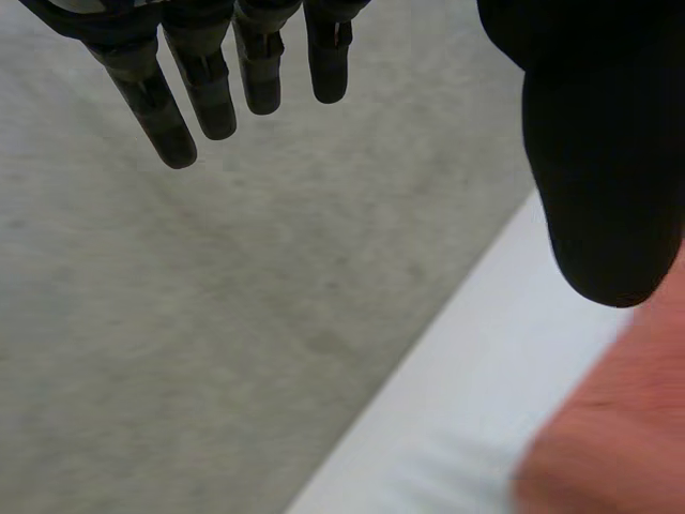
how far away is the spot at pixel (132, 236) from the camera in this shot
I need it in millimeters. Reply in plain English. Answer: The spot at pixel (132, 236) appears at a camera distance of 547 mm.
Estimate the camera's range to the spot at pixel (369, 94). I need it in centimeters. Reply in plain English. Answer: The camera sees the spot at pixel (369, 94) at a depth of 71.5 cm.
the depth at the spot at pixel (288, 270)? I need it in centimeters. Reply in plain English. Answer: Seen from the camera, the spot at pixel (288, 270) lies at a depth of 60.1 cm.
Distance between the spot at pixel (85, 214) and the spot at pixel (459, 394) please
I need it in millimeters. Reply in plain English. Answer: A straight line from the spot at pixel (85, 214) to the spot at pixel (459, 394) would be 500 mm long.
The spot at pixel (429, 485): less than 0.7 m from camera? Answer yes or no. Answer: yes
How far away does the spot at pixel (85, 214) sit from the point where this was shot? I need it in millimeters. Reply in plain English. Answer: Relative to the camera, the spot at pixel (85, 214) sits at a depth of 535 mm.
